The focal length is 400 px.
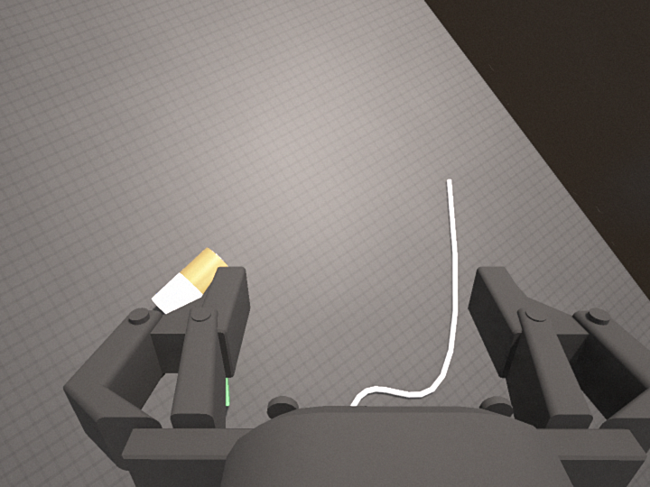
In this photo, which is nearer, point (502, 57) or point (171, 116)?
point (171, 116)

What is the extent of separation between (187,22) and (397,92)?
0.191m

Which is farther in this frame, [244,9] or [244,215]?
[244,9]

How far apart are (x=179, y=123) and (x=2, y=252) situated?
0.153 m

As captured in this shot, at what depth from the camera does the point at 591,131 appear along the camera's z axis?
1.711 ft

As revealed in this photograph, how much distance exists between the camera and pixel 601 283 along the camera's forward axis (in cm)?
36.2

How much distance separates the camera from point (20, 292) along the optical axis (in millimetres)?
271

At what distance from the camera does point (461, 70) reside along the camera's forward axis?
0.389m

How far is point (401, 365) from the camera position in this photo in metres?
0.310

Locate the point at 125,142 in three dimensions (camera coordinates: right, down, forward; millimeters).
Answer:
(-152, -78, 309)

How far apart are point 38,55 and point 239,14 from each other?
16.2 cm

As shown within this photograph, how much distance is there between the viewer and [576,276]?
0.359 meters

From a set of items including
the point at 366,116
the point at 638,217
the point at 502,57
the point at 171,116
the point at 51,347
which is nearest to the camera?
the point at 51,347

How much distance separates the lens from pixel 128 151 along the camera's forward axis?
12.14 inches

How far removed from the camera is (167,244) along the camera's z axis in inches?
11.71

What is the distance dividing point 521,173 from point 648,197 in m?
0.259

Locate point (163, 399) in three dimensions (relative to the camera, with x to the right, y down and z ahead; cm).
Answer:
(-10.9, 10.5, 27.3)

